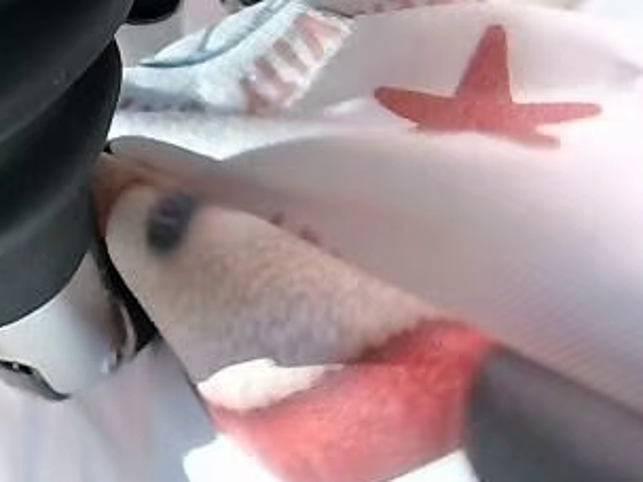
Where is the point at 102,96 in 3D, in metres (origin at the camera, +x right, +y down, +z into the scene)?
(-0.023, -0.016, 0.071)

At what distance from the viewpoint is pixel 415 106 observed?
10.1cm

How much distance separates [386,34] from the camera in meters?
0.106

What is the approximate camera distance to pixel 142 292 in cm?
8.5

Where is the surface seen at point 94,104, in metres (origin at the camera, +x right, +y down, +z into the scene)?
(-0.024, -0.015, 0.071)

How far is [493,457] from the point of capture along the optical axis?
86 mm

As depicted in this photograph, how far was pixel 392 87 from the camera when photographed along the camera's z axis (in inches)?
4.04

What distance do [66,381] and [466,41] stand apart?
0.073 m

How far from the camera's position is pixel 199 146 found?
9.8 centimetres

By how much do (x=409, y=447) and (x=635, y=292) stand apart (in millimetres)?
32

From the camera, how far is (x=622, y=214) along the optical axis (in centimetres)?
9.6

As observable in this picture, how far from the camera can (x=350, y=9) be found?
0.354 feet

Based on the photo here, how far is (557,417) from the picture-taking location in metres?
0.083

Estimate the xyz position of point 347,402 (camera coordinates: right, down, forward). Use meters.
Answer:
(0.003, 0.020, 0.086)

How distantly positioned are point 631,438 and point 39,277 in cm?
6.5
